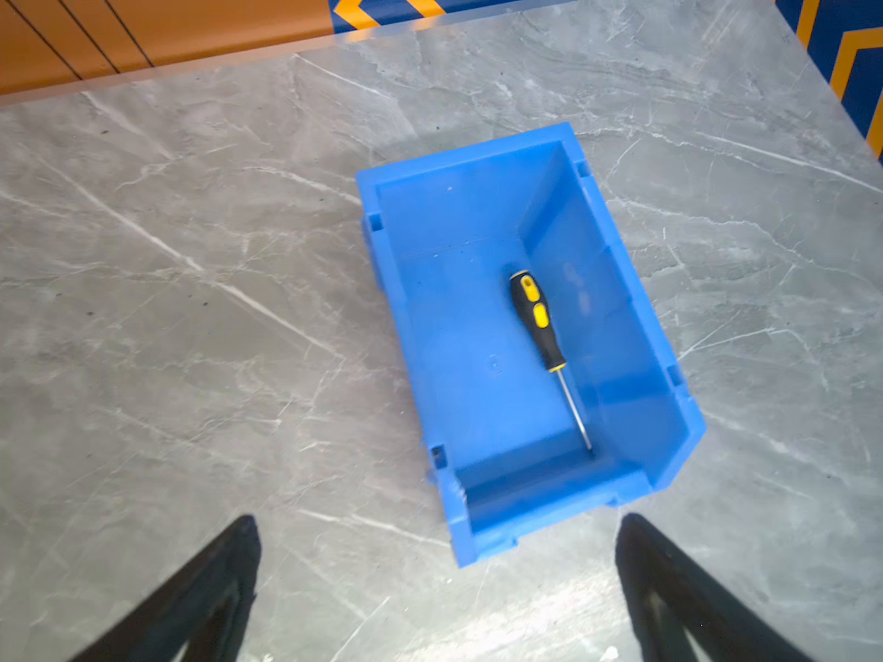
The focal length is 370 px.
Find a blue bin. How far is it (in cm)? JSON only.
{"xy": [488, 210], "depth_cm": 30.7}
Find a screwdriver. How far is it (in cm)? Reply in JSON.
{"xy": [528, 299], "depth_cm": 31.6}
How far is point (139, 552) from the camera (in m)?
0.274
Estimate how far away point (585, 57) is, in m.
0.425
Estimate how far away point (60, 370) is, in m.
0.303
